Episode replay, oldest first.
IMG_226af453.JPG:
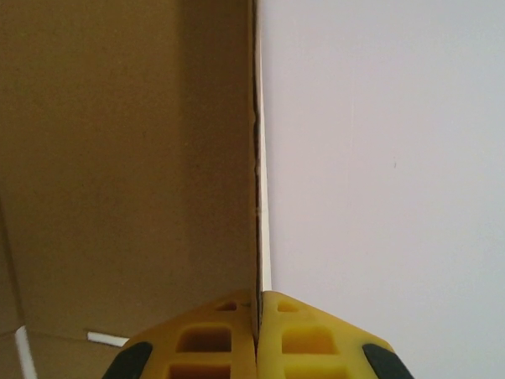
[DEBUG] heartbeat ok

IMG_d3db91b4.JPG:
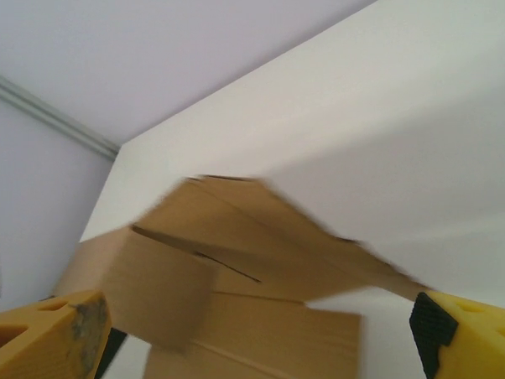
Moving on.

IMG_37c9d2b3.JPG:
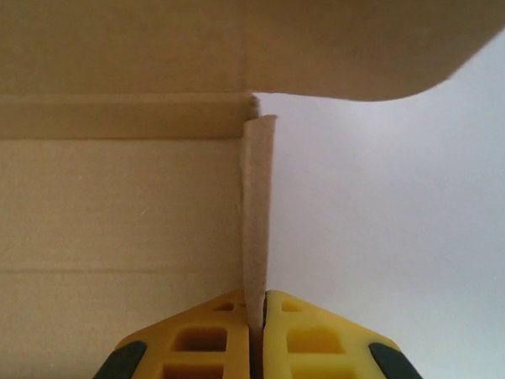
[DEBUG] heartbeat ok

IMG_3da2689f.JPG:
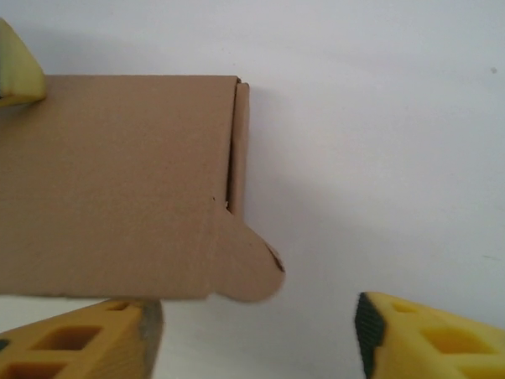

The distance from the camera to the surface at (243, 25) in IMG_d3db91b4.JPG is 479 millimetres.
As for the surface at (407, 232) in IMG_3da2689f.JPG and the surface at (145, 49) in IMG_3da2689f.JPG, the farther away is the surface at (145, 49) in IMG_3da2689f.JPG.
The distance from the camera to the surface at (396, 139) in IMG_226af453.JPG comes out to 407 millimetres.
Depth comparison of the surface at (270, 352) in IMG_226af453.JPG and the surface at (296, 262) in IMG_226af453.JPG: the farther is the surface at (296, 262) in IMG_226af453.JPG.
